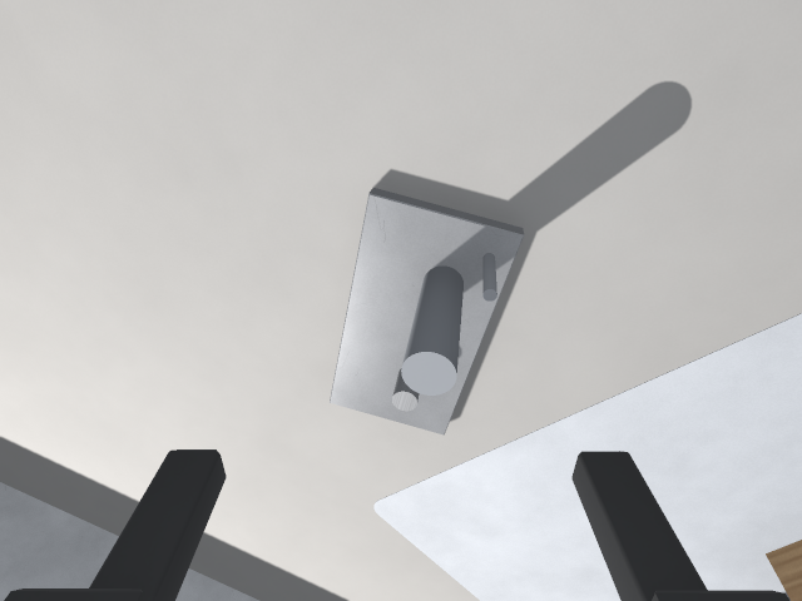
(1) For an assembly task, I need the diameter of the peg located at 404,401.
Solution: 1.1 centimetres
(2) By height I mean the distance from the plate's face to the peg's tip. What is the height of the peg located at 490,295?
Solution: 3.0 centimetres
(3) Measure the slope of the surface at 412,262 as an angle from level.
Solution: 0 deg
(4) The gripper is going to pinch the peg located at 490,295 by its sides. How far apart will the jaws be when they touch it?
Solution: 0.5 centimetres
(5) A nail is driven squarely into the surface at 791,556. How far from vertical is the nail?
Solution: 90 deg
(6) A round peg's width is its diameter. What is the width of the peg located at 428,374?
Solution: 1.7 centimetres
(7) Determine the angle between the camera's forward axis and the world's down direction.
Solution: 31 deg
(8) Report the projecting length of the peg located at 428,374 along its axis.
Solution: 5.9 centimetres
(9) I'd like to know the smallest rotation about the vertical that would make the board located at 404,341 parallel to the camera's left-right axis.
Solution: 77 deg
